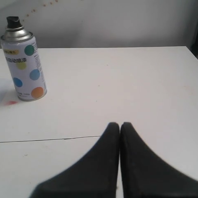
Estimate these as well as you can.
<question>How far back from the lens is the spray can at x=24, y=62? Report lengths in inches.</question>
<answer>15.3 in</answer>
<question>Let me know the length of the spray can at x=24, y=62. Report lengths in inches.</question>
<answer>6.7 in</answer>
